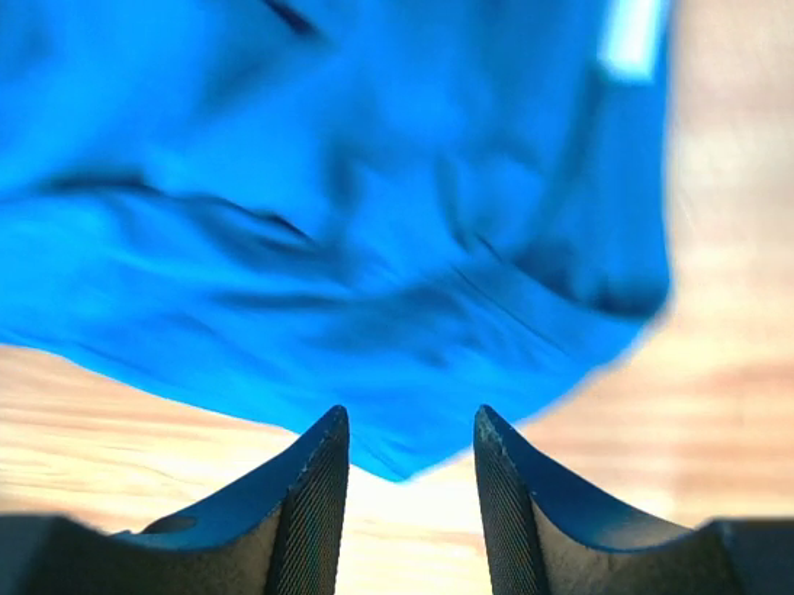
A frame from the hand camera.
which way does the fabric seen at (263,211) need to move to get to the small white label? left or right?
right

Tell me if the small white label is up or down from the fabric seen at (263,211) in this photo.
up

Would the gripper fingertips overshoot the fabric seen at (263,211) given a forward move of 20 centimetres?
Yes

